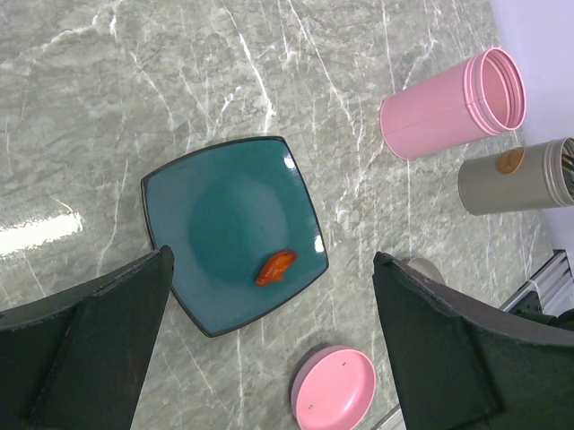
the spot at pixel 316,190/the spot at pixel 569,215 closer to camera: the spot at pixel 316,190
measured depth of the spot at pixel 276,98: 434 mm
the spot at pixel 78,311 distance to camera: 83 mm
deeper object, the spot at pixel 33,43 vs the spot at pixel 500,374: the spot at pixel 33,43
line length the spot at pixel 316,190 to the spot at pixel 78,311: 386 mm
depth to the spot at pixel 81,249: 311 mm
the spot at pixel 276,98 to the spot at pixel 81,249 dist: 274 mm
